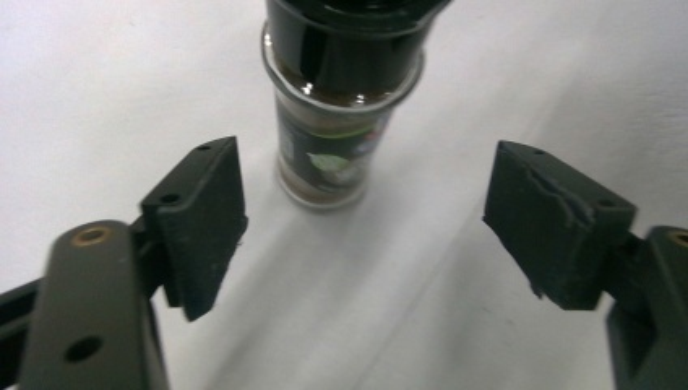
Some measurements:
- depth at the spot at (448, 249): 155 mm
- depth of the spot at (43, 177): 146 mm
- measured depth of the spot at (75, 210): 143 mm
